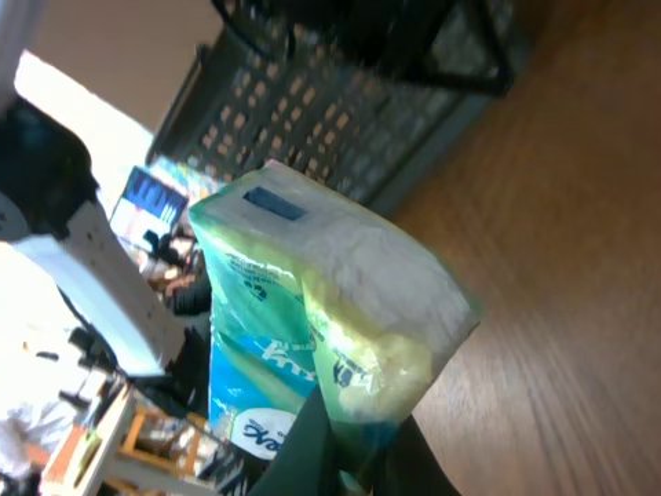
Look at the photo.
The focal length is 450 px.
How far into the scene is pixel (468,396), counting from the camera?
30.0 cm

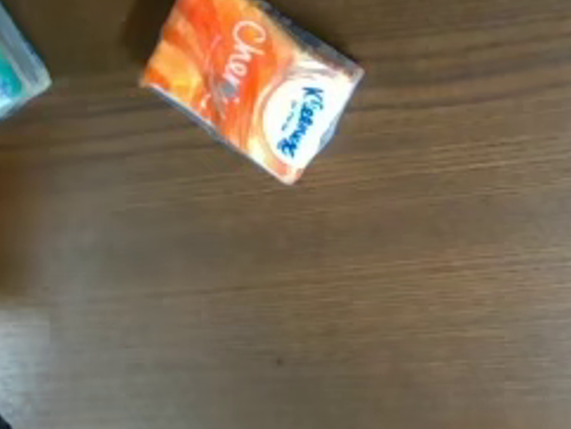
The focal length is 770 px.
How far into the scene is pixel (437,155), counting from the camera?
31.1 cm

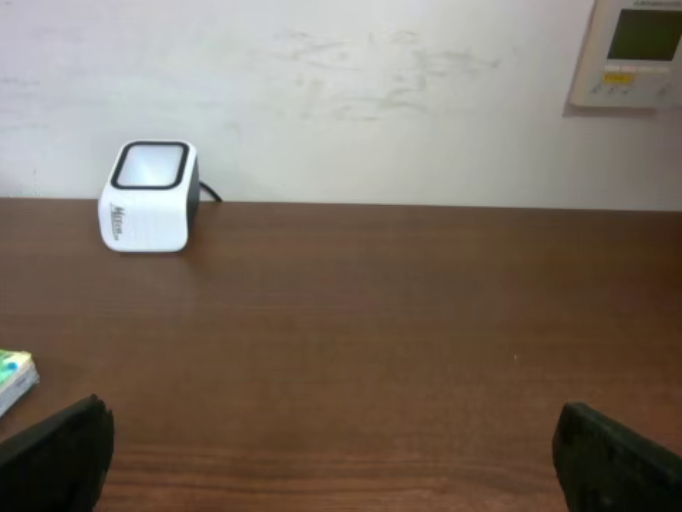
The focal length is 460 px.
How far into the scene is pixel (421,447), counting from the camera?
29.1 cm

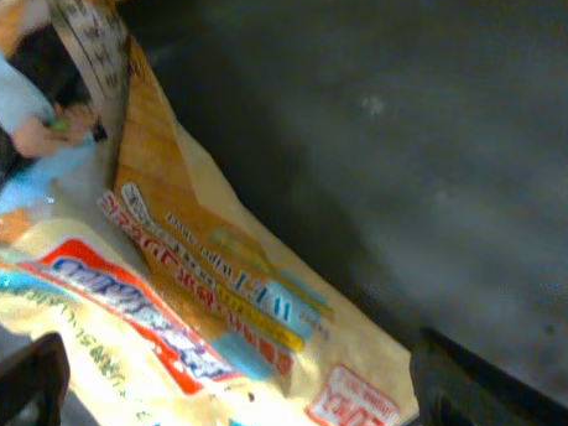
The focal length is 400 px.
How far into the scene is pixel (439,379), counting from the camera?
8.7 cm

